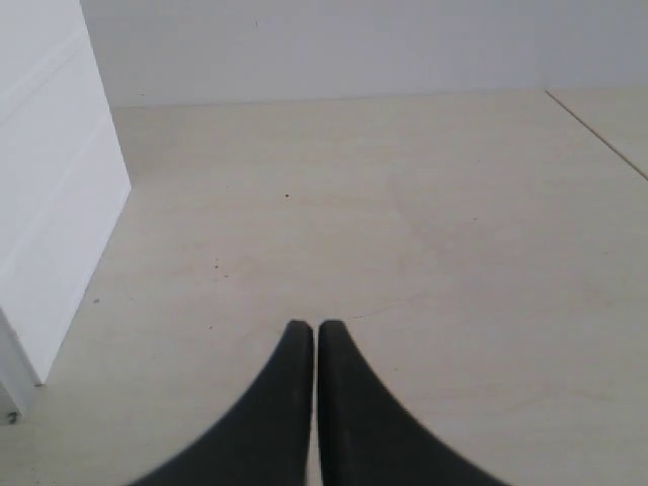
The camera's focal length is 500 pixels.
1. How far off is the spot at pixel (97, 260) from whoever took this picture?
0.391 meters
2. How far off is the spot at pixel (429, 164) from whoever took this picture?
0.511 meters
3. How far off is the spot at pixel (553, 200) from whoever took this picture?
0.449 meters
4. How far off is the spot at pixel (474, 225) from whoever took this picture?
0.421 meters
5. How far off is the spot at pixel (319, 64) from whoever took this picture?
0.634 meters
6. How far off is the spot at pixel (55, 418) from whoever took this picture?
0.277 meters
